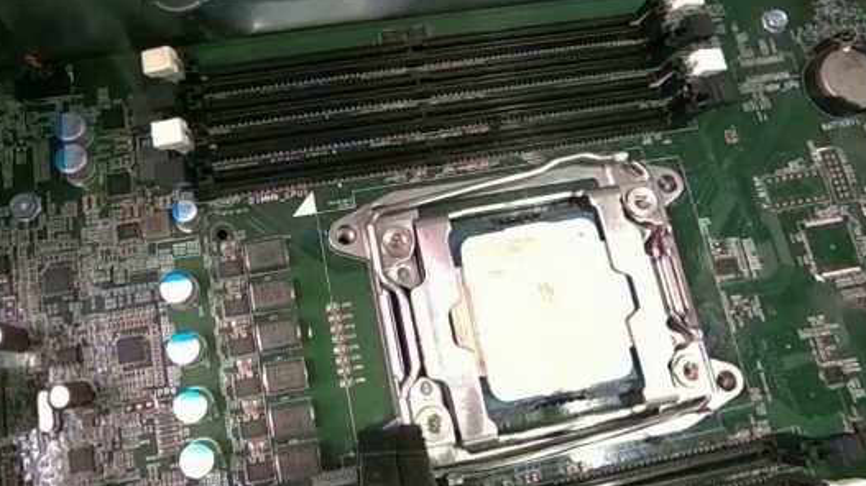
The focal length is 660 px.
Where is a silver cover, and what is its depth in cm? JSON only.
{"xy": [442, 304], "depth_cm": 16.7}
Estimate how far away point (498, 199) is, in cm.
17.9
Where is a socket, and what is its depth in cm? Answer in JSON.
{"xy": [541, 296], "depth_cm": 16.8}
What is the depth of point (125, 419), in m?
0.160
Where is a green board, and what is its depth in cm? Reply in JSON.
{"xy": [751, 237], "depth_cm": 18.6}
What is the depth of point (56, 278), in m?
0.166
